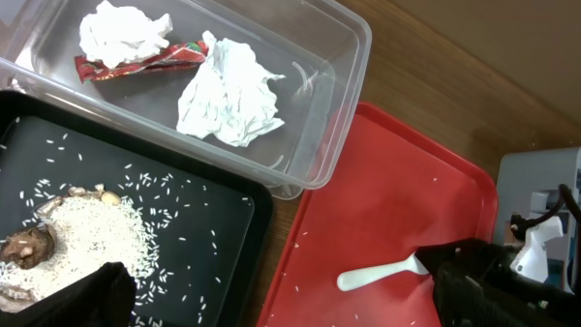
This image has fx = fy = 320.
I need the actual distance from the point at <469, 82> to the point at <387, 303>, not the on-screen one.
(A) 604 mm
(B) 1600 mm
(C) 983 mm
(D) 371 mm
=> D
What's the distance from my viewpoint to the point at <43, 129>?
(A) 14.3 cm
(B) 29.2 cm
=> B
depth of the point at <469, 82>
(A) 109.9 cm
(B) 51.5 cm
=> B
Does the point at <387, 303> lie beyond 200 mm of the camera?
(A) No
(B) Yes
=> B
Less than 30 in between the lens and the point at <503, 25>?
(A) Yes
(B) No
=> A
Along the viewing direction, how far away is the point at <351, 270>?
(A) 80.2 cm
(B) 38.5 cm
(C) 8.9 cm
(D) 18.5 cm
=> B
